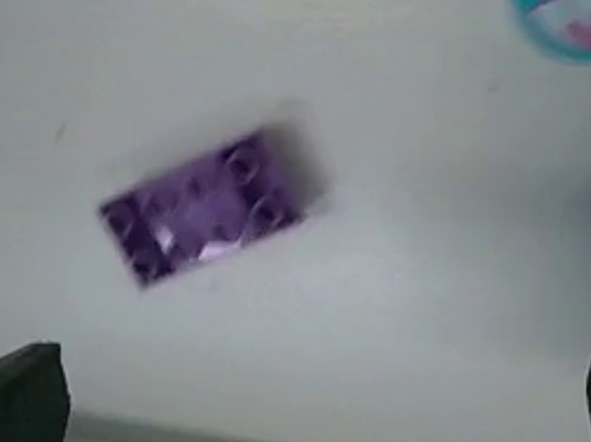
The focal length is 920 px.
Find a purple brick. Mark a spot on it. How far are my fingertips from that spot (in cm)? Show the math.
Where the fingertips would meet: pixel (323, 371), depth: about 14.9 cm
Purple brick: pixel (227, 199), depth: about 28.4 cm
Ahead = object depth - fingertip depth = 28.4 - 14.9 = 13.5 cm
Right of the fingertips: about -3.5 cm
Down from the fingertips: about -3.5 cm
Distance = sqrt(ahead^2 + right^2 + down^2) = sqrt(13.5^2 + (-3.5)^2 + (-3.5)^2) = 14.4 cm
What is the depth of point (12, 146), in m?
0.32
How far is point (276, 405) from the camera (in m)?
0.33
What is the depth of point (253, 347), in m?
0.32
